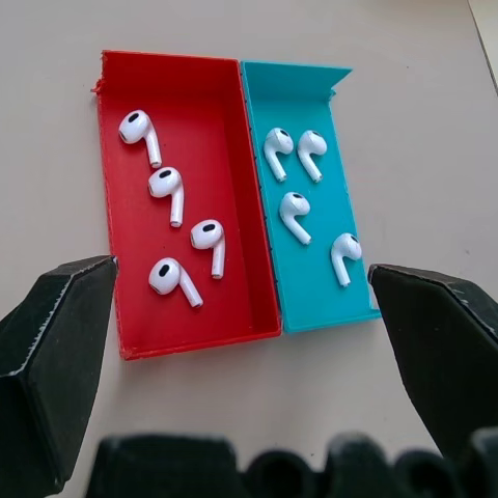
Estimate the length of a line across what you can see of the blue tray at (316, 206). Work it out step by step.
Physical span ≈ 15.0 cm
Opposite edges: (295, 65), (334, 324)
Span in pixels = √((334 - 295)² + (324 - 65)²) = 262 px
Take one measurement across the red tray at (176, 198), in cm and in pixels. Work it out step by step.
Physical span ≈ 7.8 cm
Opposite edges: (108, 206), (259, 190)
Span in pixels = √((259 - 108)² + (206 - 190)²) = 152 px
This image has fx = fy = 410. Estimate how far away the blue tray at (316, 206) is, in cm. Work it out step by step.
Distance from the camera = focal length · physical span / span in pixels = 410 · 15.0 / 262 = 23.5 cm
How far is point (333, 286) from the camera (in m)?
0.24
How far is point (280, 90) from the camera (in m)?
0.25
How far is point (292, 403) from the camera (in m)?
0.21
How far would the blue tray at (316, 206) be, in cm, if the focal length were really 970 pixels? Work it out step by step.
Distance from the camera = focal length · physical span / span in pixels = 970 · 15.0 / 262 = 55.5 cm
